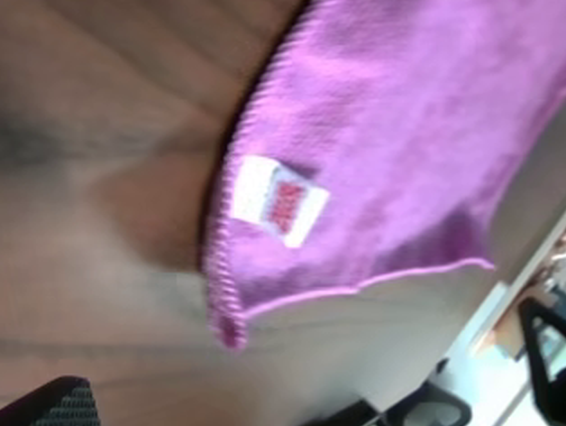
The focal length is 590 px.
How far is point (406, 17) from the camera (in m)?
0.17
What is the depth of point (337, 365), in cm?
41.2
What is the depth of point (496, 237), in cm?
63.2
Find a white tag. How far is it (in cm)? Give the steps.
Location: (280, 201)
Endpoints: (261, 224), (290, 170)
Size in the image = sqrt((290 - 261)^2 + (224 - 170)^2) = 61 px
Real size ≈ 1.9 cm
Depth = focal length * real size / size in the image = 590 * 1.9 / 61 = 18.4 cm
